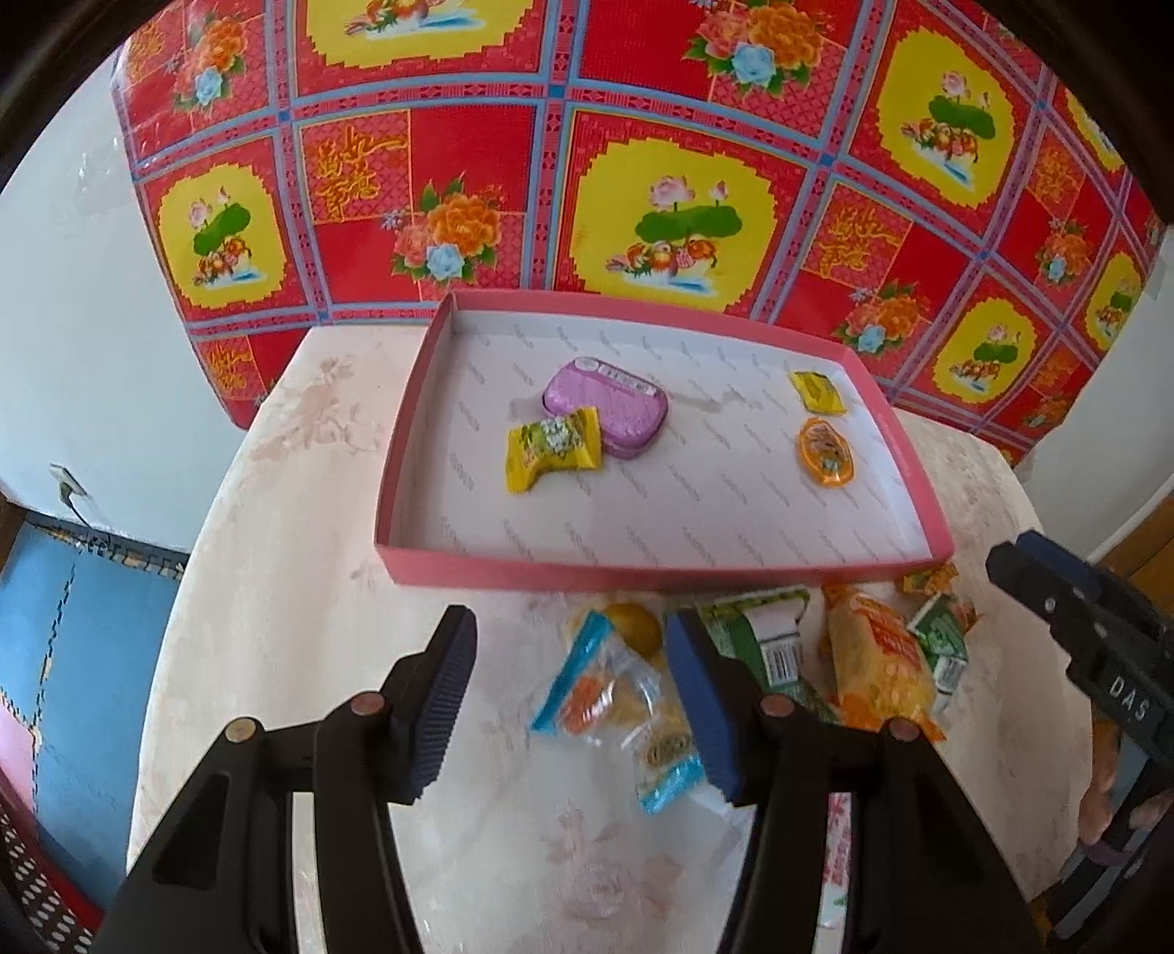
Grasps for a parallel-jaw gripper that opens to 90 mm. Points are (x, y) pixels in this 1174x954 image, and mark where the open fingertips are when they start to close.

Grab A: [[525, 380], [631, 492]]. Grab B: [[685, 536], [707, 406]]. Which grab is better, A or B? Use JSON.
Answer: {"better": "A", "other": "misses"}

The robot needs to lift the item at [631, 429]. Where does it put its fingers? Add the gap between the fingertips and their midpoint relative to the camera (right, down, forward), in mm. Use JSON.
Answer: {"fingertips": [[531, 387], [656, 468]], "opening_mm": 78, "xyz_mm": [11, -37, 218]}

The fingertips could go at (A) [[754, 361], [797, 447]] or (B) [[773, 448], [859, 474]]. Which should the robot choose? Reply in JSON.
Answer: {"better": "B", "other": "finger_hits_object"}

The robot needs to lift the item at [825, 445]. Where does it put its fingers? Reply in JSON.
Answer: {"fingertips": [[779, 426], [858, 498]]}

